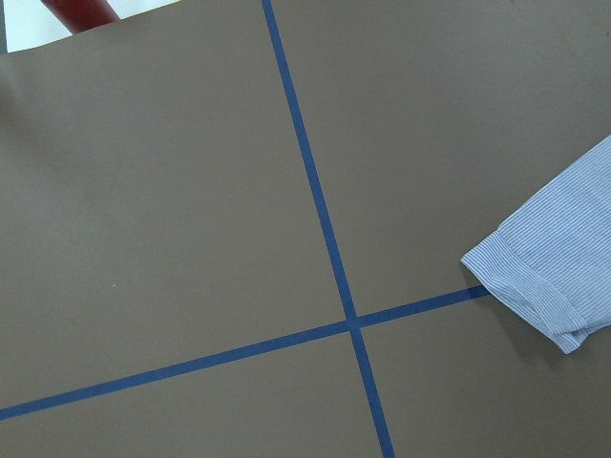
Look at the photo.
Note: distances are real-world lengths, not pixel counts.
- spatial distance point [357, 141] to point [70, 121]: 315 millimeters.
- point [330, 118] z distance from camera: 451 millimeters.
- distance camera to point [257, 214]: 436 millimeters.
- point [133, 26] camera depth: 506 millimeters.
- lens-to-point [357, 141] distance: 442 millimeters.
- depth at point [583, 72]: 431 millimeters.
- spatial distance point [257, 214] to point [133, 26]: 273 millimeters.
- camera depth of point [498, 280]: 381 millimeters.
